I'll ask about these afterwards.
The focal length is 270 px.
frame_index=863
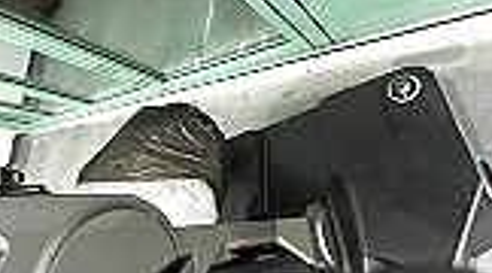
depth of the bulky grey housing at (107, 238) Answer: 7.7 inches, roughly.
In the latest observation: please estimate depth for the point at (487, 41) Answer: 24.8 inches from the camera.
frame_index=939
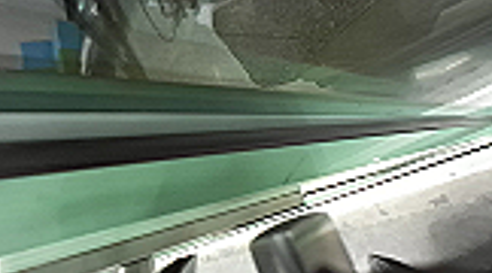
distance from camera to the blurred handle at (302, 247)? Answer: Roughly 5.7 inches.
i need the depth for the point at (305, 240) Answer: The camera is 5.9 inches from the point at (305, 240).
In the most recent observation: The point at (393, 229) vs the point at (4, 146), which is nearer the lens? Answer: The point at (4, 146) is closer to the camera.
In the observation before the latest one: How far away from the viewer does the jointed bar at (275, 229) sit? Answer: Close to 17.7 inches.
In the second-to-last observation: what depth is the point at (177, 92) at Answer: The camera is 56.9 inches from the point at (177, 92).
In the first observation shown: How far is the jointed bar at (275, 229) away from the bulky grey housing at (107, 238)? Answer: About 11.9 inches.
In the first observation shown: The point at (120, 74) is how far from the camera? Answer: It's roughly 52.7 inches from the lens.
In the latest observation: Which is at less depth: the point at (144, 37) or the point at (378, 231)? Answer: Pretty sure it's the point at (144, 37).
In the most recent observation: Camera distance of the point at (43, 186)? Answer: 4.2 inches or so.
